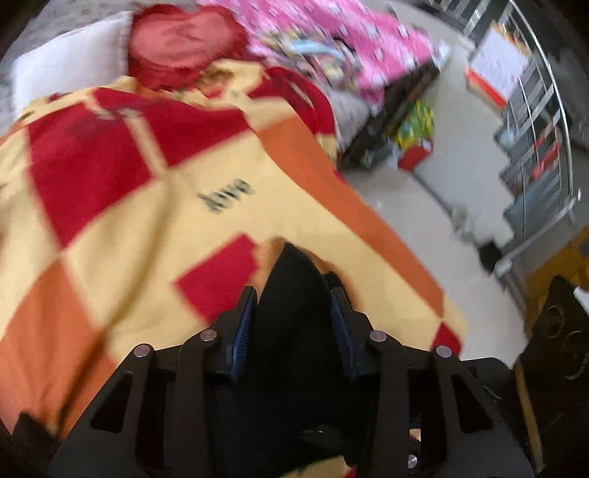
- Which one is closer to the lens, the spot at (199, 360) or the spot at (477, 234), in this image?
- the spot at (199, 360)
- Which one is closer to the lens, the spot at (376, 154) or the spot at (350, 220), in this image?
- the spot at (350, 220)
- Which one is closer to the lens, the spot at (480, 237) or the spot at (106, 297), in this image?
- the spot at (106, 297)
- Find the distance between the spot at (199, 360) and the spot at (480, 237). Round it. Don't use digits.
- one hundred eighty-nine centimetres
